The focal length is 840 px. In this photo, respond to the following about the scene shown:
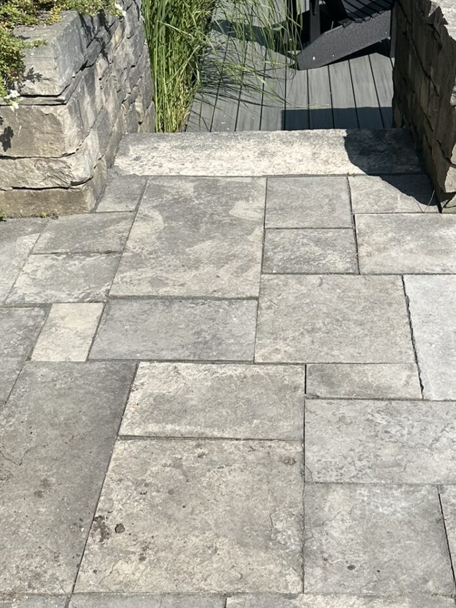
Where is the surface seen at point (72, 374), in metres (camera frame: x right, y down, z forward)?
(-0.47, 0.21, 2.58)

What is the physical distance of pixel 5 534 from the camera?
207cm

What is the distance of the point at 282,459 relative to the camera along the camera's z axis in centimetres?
222

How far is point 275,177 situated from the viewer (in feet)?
12.1

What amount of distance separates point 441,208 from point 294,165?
0.74 meters

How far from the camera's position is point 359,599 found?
1.84 m

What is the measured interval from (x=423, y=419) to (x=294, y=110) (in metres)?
3.24

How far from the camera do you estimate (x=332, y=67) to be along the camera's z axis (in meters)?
5.78

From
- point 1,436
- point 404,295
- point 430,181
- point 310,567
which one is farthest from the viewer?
point 430,181

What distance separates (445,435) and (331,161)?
1.81 m

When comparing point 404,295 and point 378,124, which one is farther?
point 378,124

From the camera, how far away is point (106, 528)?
2063mm

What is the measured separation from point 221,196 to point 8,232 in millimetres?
866

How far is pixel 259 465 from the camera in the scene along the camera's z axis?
221 centimetres

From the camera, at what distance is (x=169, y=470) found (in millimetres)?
2213

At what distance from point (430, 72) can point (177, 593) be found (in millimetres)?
2461

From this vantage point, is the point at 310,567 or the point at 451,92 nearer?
the point at 310,567

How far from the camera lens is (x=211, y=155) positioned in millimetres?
3880

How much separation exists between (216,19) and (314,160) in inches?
84.9

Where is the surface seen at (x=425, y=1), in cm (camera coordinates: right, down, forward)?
(84, -128, 354)

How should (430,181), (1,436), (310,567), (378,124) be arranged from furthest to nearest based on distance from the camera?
(378,124)
(430,181)
(1,436)
(310,567)

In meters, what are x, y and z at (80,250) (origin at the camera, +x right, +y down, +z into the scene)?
(-0.55, -0.20, 3.22)

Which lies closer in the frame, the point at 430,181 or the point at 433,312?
the point at 433,312
